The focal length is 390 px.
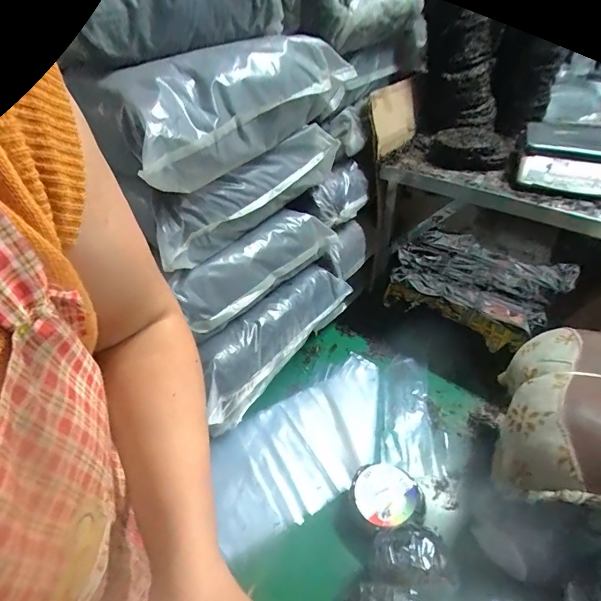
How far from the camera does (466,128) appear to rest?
1.316 metres

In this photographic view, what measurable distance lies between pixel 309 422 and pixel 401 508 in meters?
0.367

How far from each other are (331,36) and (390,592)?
1259 millimetres

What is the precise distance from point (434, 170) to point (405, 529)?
98.4cm

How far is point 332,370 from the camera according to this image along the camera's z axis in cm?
136.0

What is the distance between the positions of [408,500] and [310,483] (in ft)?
0.862

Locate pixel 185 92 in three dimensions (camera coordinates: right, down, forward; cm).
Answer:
(-22.1, -39.8, 75.6)

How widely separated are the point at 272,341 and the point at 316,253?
1.006ft

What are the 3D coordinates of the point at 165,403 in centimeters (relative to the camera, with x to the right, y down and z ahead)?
(-10.1, 7.7, 29.6)

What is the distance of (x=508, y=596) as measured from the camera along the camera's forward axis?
81.4 centimetres

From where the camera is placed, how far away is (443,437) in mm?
1166

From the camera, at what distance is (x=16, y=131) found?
16.7cm

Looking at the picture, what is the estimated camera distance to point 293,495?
1061 millimetres

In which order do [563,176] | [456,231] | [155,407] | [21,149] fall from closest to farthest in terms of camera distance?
[21,149] < [155,407] < [563,176] < [456,231]

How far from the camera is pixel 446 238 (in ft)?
4.678

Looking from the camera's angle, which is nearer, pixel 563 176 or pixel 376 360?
pixel 563 176

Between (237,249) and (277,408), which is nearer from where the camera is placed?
(237,249)

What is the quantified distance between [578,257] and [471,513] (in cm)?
76.4

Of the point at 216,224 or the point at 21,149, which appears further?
the point at 216,224

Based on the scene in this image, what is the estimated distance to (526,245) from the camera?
120.1 cm

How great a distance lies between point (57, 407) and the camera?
0.612 ft

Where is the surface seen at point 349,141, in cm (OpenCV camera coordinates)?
(15.3, -49.9, 123.4)

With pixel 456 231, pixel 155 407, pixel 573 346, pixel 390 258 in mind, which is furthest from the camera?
pixel 390 258
